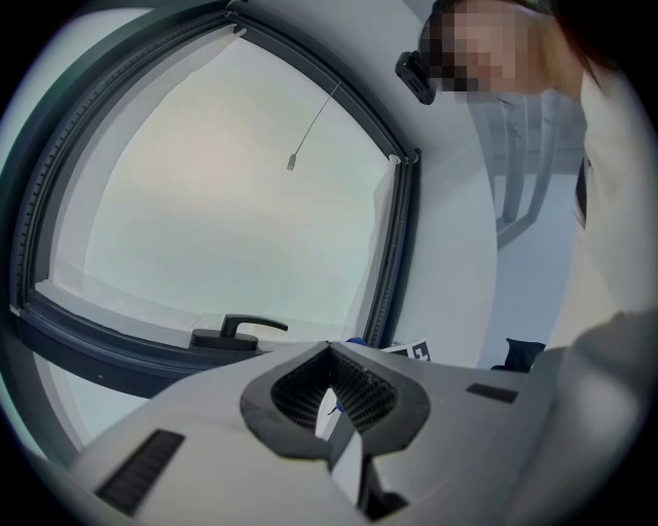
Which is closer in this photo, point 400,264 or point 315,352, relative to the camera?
point 315,352

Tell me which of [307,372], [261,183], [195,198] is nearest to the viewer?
[307,372]

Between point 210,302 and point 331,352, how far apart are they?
0.25m

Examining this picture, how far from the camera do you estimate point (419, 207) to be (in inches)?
19.56

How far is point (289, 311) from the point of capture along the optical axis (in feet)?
1.10

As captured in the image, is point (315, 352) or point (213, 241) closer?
point (315, 352)

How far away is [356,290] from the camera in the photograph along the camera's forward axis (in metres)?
0.46

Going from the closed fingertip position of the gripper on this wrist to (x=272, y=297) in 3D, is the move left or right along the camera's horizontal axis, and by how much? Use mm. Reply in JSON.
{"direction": "left", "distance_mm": 122}

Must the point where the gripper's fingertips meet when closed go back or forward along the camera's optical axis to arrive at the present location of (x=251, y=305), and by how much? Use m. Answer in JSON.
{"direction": "forward", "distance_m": 0.172}

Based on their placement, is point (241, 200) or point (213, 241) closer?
point (213, 241)

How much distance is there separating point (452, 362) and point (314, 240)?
47.6 cm

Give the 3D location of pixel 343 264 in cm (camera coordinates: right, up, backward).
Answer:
(4.4, 0.0, -42.6)

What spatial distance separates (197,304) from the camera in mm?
221

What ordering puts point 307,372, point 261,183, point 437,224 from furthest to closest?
point 437,224 → point 261,183 → point 307,372

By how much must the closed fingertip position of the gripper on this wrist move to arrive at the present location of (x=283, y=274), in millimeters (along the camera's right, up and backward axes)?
(-102, 32, -210)

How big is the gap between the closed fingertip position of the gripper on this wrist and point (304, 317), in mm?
268

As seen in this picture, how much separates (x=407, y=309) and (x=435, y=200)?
386mm

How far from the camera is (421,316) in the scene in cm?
40.2

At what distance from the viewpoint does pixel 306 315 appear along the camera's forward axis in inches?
14.31

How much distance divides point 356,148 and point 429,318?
571 millimetres

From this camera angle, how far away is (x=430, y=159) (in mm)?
499

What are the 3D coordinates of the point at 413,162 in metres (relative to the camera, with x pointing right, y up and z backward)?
(0.353, 0.419, -0.522)

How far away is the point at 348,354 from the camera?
85 mm

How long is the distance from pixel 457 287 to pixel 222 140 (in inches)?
25.44

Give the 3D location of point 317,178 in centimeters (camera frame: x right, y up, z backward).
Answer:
(-2.6, 21.3, -35.3)

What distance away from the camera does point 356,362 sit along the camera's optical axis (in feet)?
0.25

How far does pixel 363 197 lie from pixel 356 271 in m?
0.23
